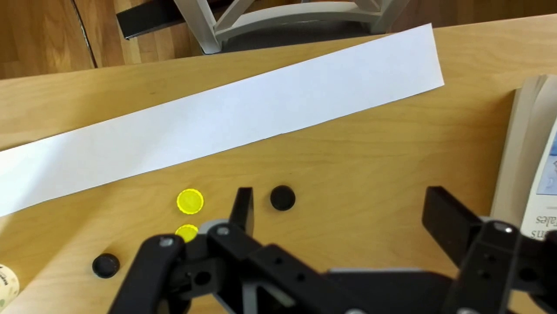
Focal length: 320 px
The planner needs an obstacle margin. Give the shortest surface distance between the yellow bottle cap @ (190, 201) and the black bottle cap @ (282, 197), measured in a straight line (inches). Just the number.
3.3
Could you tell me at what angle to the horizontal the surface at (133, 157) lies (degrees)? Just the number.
0
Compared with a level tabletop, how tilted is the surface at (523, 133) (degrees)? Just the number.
88
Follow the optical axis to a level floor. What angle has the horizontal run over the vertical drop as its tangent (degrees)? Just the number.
9
